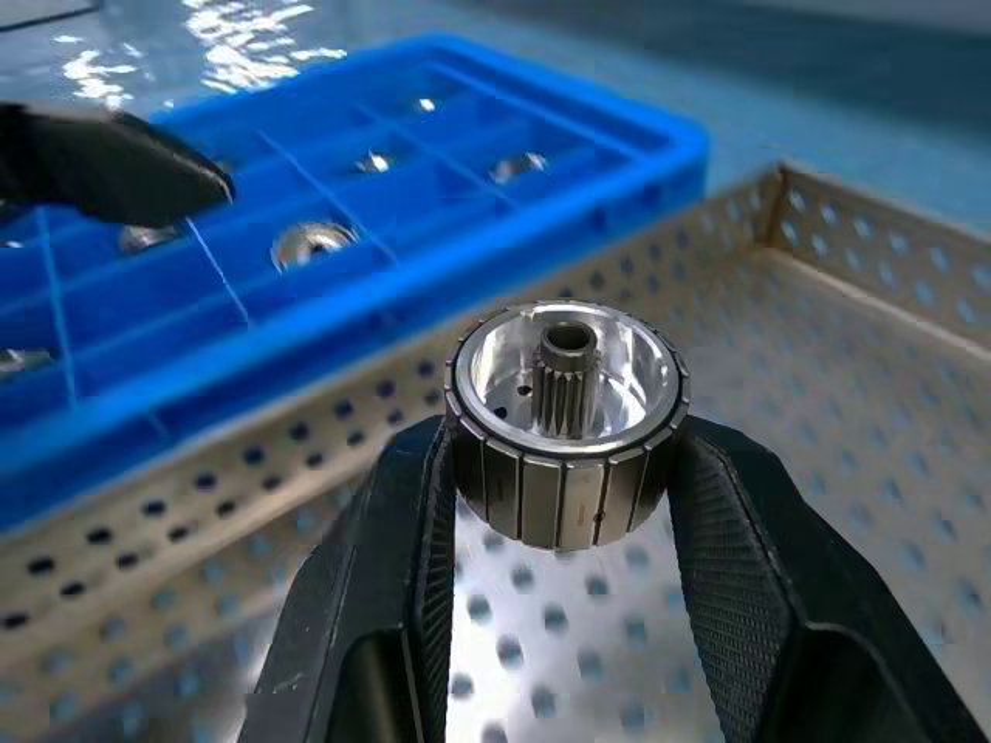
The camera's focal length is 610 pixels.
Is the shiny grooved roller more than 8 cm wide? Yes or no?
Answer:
No.
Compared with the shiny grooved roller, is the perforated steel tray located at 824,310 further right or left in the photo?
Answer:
Right.
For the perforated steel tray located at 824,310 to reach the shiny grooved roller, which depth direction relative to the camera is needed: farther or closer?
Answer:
Closer.
